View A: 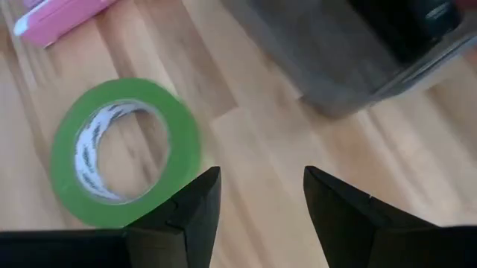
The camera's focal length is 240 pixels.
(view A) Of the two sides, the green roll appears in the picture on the left.
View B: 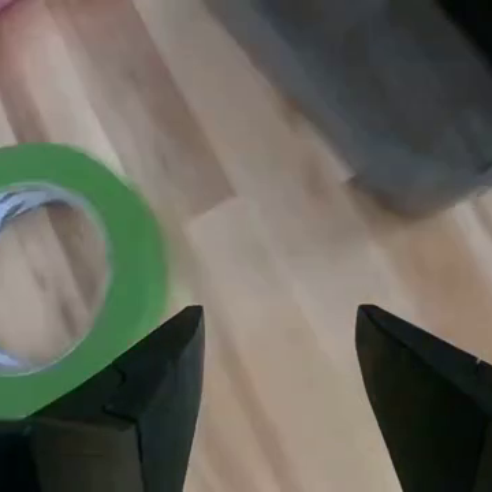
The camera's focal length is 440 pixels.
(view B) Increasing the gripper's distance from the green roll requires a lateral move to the right.
